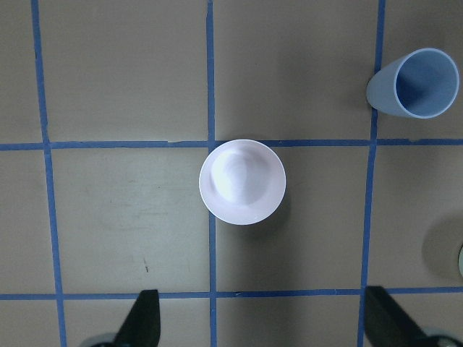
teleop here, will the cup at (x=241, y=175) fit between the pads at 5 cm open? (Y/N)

N

